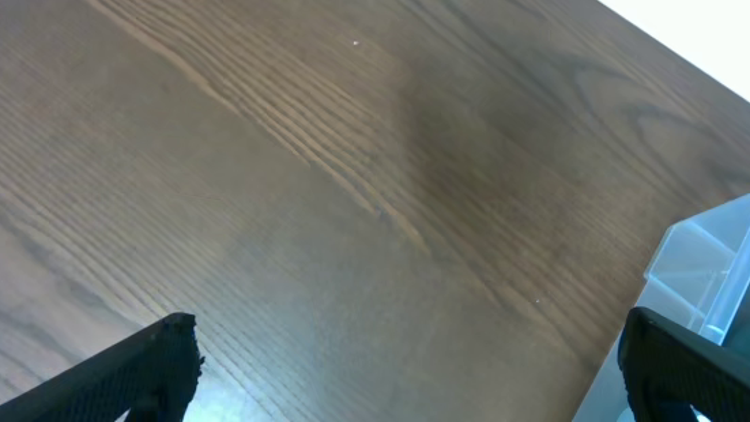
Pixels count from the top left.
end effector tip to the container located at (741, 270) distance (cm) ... 29
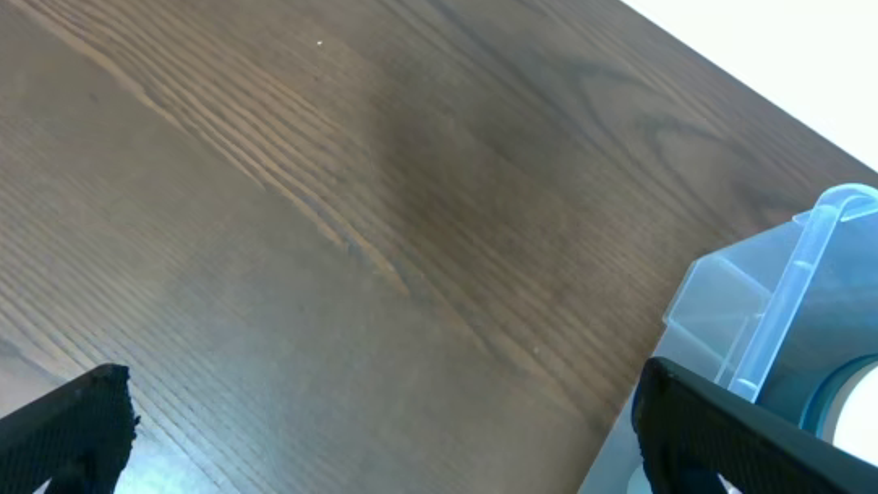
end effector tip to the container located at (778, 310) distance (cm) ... 30
